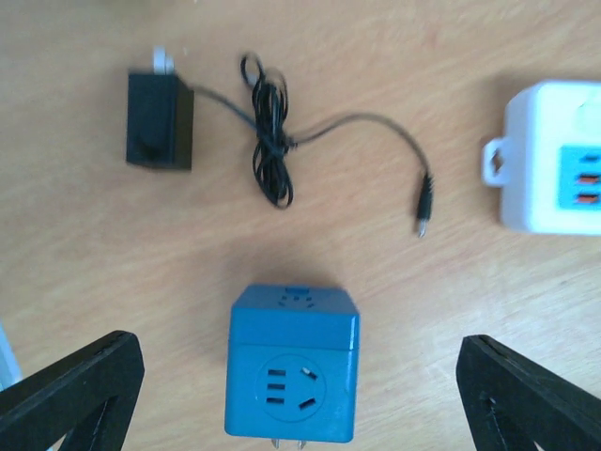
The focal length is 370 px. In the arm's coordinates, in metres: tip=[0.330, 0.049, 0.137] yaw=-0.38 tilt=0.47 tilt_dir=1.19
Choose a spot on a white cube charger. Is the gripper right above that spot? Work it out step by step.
White cube charger: at (543, 164)
Spot straight below the gripper: (301, 295)
Offset right in the picture ≈ 0.124 m
Offset up in the picture ≈ 0.067 m
Picture right, in the arm's axes = (cos(yaw), sin(yaw)) = (cos(-0.38), sin(-0.38)) = (0.929, -0.371)
Picture up, in the arm's axes = (-sin(yaw), cos(yaw)) = (0.371, 0.929)
Move = offset right × picture right + offset up × picture up = 0.124 × (0.929, -0.371) + 0.067 × (0.371, 0.929) = (0.140, 0.016) m
Target = tip + move = (0.330, 0.049) + (0.140, 0.016) = (0.470, 0.065) m
Distance to move = √(0.140² + 0.016²) = 0.141 m
Lined up (within 0.02 m)? 0.141 ≥ 0.02, so no
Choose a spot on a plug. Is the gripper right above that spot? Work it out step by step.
Plug: at (293, 349)
Spot straight below the gripper: (301, 295)
Offset right in the picture ≈ -0.004 m
Offset up in the picture ≈ -0.021 m
Picture right, in the arm's axes = (cos(yaw), sin(yaw)) = (cos(-0.38), sin(-0.38)) = (0.929, -0.371)
Picture up, in the arm's axes = (-sin(yaw), cos(yaw)) = (0.371, 0.929)
Move = offset right × picture right + offset up × picture up = -0.004 × (0.929, -0.371) + (-0.021) × (0.371, 0.929) = (-0.012, -0.018) m
Target = tip + move = (0.330, 0.049) + (-0.012, -0.018) = (0.318, 0.031) m
Distance to move = √((-0.012)² + (-0.018)²) = 0.022 m
Lined up (within 0.02 m)? 0.022 ≥ 0.02, so no
